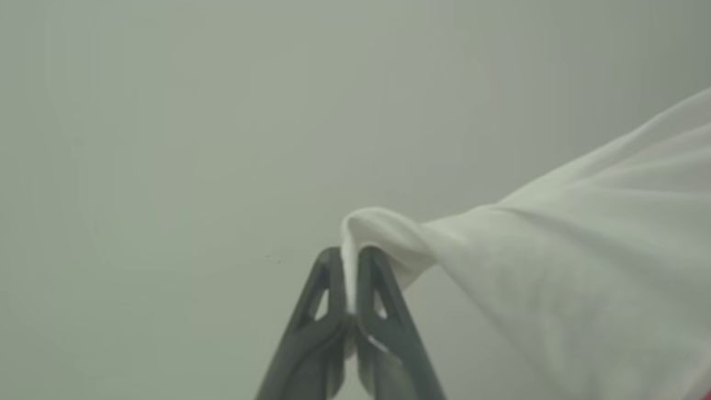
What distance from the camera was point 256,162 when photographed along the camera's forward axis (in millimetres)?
388

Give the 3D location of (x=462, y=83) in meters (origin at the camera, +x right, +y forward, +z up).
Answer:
(0.100, 0.425, 0.109)

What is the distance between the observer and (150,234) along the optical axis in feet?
1.295

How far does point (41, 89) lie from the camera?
401 mm

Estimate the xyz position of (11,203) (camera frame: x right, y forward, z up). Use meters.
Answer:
(-0.304, 0.399, -0.003)

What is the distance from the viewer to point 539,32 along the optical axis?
0.438 meters

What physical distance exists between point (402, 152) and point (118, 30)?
0.266 meters

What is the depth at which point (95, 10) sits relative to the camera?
15.76 inches

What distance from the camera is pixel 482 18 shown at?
42.8 centimetres

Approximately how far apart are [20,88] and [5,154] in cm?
5.9

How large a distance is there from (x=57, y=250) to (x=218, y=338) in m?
0.161

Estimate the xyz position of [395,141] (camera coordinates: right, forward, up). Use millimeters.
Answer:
(36, 411, 54)

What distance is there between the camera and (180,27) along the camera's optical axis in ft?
1.275

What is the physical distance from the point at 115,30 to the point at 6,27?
10.5cm

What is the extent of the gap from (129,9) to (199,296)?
0.255 m

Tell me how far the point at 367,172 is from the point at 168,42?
200mm

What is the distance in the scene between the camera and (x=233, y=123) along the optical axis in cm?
38.1

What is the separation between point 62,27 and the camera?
0.399 m
